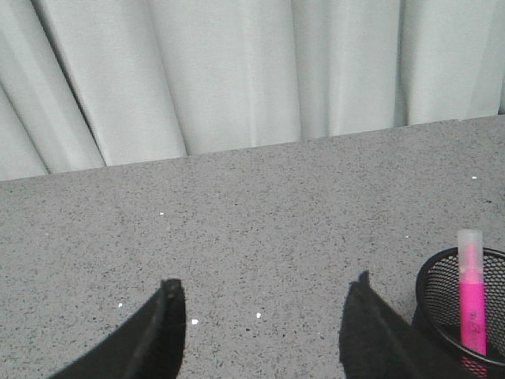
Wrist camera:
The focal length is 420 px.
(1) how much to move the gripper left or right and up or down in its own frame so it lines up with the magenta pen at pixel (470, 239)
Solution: Move 13.8 cm right and 5.8 cm down.
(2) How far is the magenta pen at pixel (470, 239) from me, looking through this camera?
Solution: Roughly 28.4 cm.
